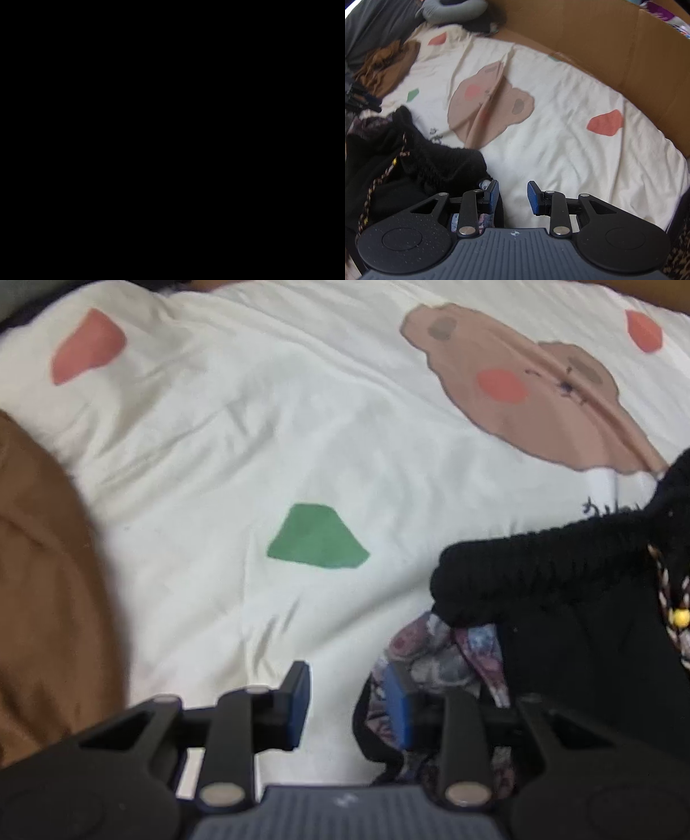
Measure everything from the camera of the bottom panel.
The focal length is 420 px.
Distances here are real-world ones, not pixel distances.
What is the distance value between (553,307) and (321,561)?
0.38 metres

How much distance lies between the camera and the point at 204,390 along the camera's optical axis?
272mm

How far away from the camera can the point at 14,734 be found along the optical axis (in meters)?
0.14

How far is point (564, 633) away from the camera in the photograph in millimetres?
180

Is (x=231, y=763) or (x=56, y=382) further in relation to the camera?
(x=56, y=382)

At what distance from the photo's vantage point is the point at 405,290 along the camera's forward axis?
33.2 cm

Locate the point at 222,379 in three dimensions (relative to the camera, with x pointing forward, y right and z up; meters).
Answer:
(0.276, -0.089, 0.132)

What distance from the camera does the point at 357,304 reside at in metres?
0.32

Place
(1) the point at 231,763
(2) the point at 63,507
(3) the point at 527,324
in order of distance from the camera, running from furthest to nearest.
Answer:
(3) the point at 527,324 → (2) the point at 63,507 → (1) the point at 231,763

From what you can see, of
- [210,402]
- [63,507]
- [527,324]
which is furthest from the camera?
[527,324]

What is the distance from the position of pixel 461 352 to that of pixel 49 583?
32.9cm

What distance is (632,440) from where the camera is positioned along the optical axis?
10.37 inches

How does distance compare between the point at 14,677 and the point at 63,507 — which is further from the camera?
the point at 63,507

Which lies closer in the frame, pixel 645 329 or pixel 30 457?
pixel 30 457

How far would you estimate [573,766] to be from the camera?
5.9 cm

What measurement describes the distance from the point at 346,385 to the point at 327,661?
18.8 cm

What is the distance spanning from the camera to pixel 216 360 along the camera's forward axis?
286 millimetres

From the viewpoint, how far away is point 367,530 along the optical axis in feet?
0.77

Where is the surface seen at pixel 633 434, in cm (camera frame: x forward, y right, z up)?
(26.6, 23.1, 10.3)

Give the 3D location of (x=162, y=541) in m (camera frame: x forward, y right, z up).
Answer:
(0.227, -0.107, 0.011)

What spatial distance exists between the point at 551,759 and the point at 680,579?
200mm

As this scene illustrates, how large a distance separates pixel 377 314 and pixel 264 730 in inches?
13.46

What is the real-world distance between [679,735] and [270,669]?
0.22 m
